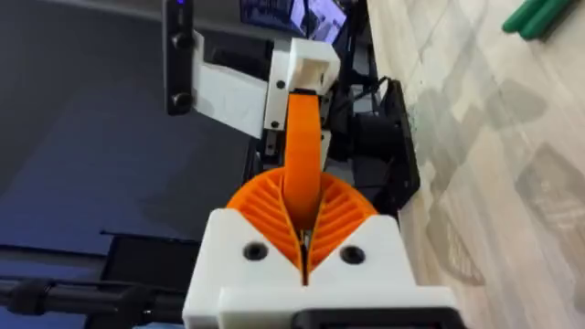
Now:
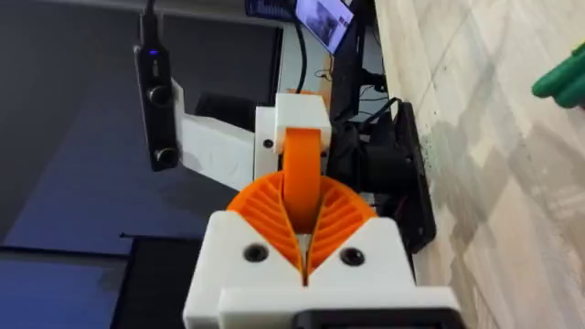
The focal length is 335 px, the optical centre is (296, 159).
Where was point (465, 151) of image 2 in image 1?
[447, 107]
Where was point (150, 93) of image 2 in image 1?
[174, 39]
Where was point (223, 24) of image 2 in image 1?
[216, 33]
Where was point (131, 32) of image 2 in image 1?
[123, 35]
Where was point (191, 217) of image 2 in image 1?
[174, 220]
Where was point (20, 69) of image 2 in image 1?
[6, 65]
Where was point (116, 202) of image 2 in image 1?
[97, 201]
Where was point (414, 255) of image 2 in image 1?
[400, 211]
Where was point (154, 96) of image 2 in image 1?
[178, 41]
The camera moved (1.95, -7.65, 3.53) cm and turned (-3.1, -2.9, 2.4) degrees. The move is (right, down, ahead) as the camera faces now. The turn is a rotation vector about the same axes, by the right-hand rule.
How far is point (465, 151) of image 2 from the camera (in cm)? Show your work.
Match in image 1: (447, 107)
Lens distortion: small
Corrected for the turn = (447, 107) rotated by (3.1, 2.9, -2.4) degrees = (467, 80)
Shift in y = 80 − 151 = -71 px
Pixels from centre = 80 − 159 = -79 px
Depth = (focal length × move down − pixels from centre × move ahead) ÷ shift = (335 × (-7.65) − (-79) × 3.53) ÷ (-71) = (-2562.75 − (-278.87)) ÷ (-71) = -2283.88 ÷ (-71) = 32.2 cm
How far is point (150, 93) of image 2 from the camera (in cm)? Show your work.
Match in image 1: (174, 39)
Lens distortion: small
Corrected for the turn = (174, 39) rotated by (3.1, 2.9, -2.4) degrees = (185, 25)
Shift in y = 25 − 93 = -68 px
Pixels from centre = 25 − 159 = -134 px
Depth = (focal length × move down − pixels from centre × move ahead) ÷ shift = (335 × (-7.65) − (-134) × 3.53) ÷ (-68) = (-2562.75 − (-473.02)) ÷ (-68) = -2089.73 ÷ (-68) = 30.7 cm
